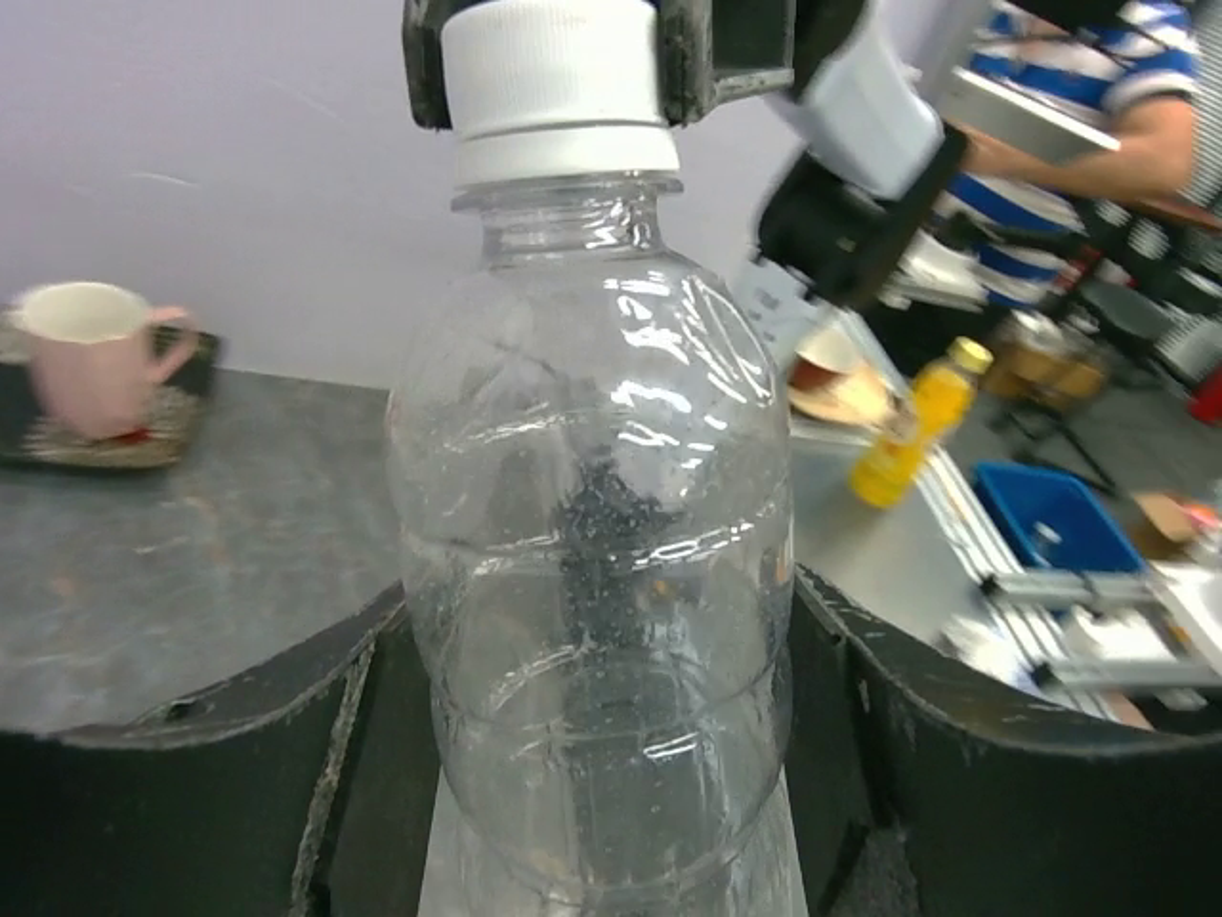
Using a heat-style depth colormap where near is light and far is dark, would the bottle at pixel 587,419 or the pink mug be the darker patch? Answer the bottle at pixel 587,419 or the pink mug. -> the pink mug
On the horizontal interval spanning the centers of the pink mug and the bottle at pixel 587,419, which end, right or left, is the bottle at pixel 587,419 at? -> right
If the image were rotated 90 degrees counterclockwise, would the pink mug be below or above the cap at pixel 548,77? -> below
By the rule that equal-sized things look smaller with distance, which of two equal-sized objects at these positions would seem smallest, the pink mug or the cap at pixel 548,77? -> the pink mug
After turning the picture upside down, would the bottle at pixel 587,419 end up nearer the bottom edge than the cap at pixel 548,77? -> no
